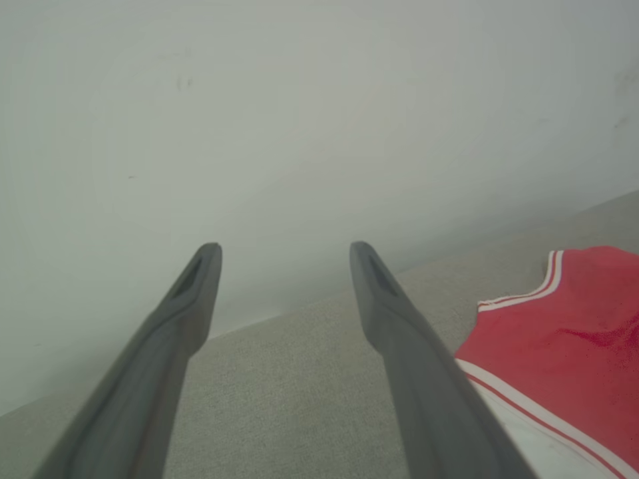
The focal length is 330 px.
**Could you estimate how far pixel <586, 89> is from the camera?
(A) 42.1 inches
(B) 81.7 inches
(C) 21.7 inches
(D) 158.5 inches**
C

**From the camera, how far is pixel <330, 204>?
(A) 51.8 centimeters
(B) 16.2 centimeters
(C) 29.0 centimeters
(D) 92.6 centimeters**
A

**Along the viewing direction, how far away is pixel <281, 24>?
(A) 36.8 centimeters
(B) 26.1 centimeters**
A

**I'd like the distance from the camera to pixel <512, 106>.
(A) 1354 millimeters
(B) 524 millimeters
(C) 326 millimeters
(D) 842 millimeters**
B

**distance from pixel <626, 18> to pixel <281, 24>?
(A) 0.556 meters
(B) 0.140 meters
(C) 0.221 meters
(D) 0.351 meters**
A

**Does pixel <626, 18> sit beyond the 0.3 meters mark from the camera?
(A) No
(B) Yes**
B

